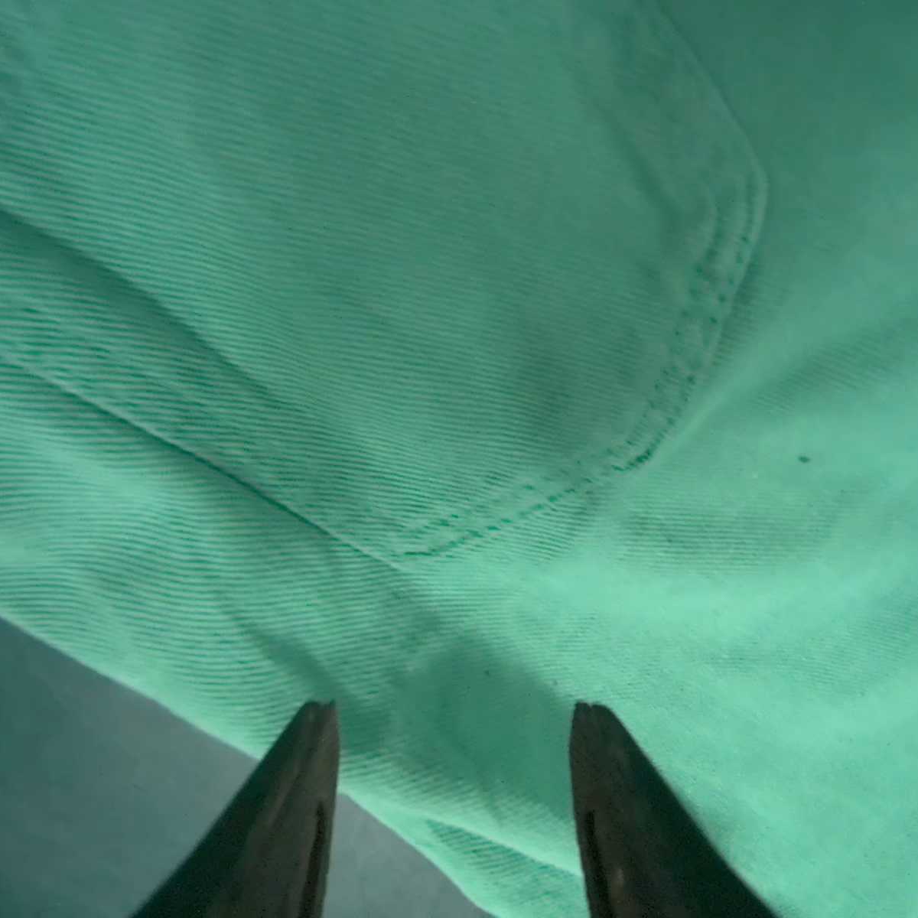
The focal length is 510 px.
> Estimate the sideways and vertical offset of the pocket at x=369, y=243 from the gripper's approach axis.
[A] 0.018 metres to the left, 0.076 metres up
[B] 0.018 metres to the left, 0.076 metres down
A
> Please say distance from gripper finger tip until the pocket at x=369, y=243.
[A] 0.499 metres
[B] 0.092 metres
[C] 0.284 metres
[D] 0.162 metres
B
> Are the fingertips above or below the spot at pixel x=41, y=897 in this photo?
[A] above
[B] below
A
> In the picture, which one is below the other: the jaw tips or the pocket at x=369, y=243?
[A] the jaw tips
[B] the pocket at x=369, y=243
A
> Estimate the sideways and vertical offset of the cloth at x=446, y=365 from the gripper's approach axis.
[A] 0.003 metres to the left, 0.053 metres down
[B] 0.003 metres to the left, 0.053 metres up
B
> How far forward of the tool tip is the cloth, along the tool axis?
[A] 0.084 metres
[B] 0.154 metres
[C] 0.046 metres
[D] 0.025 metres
C
